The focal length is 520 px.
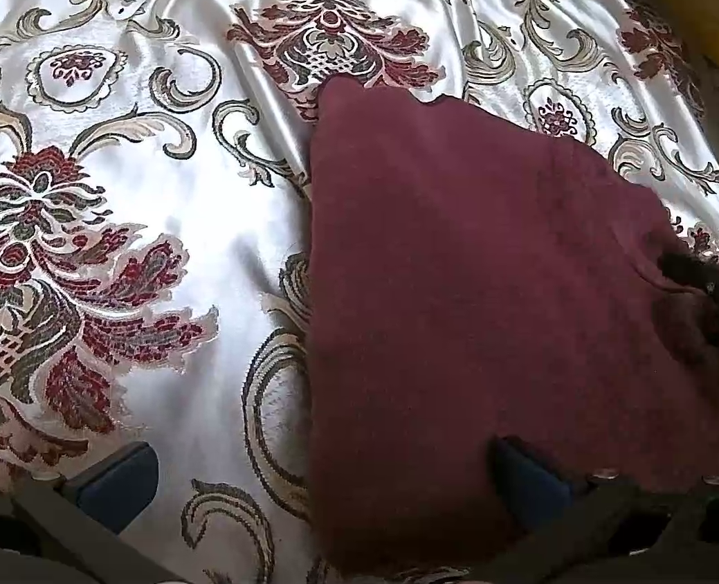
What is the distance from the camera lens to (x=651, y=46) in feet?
1.261

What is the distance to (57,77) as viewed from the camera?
25.5 centimetres

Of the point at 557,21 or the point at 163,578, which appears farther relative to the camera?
the point at 557,21

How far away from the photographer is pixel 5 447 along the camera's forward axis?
12.9 cm

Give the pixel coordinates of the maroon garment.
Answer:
(465,287)

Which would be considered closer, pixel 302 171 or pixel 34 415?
pixel 34 415

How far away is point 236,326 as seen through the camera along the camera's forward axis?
19.3cm

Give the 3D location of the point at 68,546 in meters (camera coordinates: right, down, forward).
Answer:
(-0.044, 0.038, 0.062)

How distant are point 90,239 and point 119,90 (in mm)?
120

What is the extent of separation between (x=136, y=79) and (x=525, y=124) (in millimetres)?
282

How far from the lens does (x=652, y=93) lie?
1.272ft

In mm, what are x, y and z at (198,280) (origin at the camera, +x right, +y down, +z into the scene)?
(-64, -5, 200)

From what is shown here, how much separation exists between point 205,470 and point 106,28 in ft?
1.024

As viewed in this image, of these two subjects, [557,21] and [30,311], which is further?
[557,21]

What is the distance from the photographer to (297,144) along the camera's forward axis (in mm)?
272

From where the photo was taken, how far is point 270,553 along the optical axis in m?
0.144

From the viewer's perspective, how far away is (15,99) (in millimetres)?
239

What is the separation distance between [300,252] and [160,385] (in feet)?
0.301
